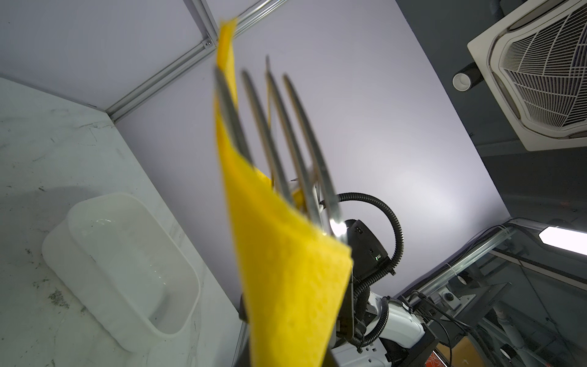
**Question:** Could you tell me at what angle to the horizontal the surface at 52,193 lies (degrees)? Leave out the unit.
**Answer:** 0

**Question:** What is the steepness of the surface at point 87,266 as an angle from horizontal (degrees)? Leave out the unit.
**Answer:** 79

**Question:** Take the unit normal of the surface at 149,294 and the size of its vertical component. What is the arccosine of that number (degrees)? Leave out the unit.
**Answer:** 4

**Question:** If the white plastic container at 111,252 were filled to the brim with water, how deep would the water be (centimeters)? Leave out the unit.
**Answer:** 6.5

